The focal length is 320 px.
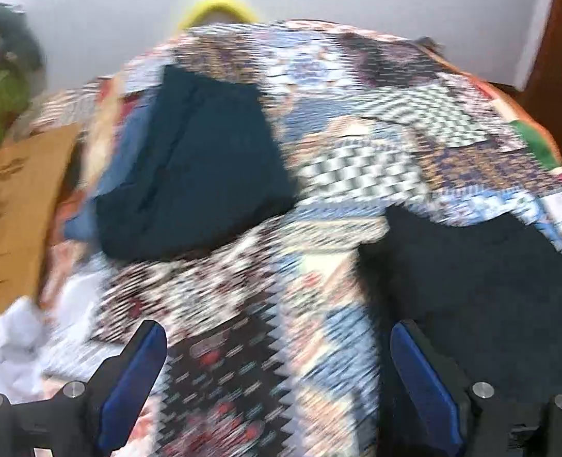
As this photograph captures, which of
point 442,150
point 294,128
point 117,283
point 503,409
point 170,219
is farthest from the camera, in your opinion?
point 294,128

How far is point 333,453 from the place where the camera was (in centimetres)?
14.2

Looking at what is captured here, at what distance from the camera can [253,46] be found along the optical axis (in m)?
0.627

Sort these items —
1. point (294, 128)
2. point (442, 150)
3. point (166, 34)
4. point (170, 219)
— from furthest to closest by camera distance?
1. point (166, 34)
2. point (294, 128)
3. point (442, 150)
4. point (170, 219)

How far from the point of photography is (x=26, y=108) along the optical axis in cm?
110.7

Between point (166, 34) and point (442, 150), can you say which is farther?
point (166, 34)

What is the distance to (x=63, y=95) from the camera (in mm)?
740

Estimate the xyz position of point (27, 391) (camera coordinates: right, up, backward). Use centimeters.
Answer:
(-31.1, -19.6, -25.5)

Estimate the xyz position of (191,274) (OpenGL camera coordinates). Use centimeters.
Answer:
(-9.8, -5.0, -33.7)

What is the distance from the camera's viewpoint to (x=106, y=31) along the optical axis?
3.536ft

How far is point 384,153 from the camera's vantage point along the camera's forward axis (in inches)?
14.76

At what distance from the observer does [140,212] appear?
355mm

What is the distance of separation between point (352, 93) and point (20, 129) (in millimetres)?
898

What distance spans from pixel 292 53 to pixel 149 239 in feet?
1.722

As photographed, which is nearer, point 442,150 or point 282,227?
point 282,227

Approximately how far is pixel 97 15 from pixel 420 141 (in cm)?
144.0

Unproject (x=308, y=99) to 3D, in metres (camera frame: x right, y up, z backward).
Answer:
(0.046, 0.212, -0.492)

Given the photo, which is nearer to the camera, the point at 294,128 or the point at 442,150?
the point at 442,150

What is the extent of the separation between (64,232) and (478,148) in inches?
25.18

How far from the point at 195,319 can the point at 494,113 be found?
2.057ft

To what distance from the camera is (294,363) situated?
0.626 feet

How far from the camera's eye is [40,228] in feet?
1.310

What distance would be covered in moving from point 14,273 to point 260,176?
396 mm
